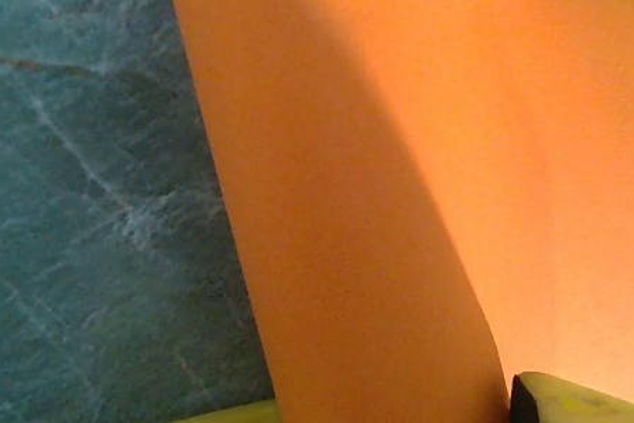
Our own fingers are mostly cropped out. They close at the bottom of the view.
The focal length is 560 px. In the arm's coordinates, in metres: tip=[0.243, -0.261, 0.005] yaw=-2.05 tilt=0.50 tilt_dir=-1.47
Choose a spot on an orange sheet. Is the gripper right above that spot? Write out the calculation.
Orange sheet: at (423, 37)
Spot straight below the gripper: (408, 403)
Error right in the picture ~ 0.001 m
Error up in the picture ~ 0.058 m
Picture right, in the arm's axes = (cos(yaw), sin(yaw)) = (cos(-2.05), sin(-2.05)) = (-0.461, -0.887)
Picture up, in the arm's axes = (-sin(yaw), cos(yaw)) = (0.887, -0.461)
Move = error right * picture right + error up * picture up = 0.001 * (-0.461, -0.887) + 0.058 * (0.887, -0.461) = (0.051, -0.028) m
New position = tip + move = (0.243, -0.261) + (0.051, -0.028) = (0.294, -0.289) m
Distance to move = sqrt(0.051**2 + (-0.028)**2) = 0.058 m
Lined up (within 0.02 m)? 0.058 >= 0.02, so no
